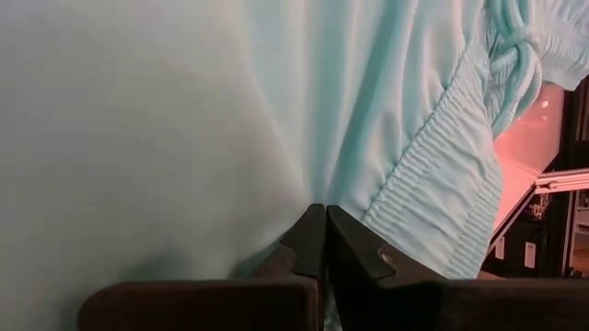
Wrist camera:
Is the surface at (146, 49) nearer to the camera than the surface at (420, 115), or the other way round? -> surface at (146, 49)
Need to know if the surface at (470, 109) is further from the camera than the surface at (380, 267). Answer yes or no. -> yes
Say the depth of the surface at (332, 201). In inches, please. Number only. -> 5.1
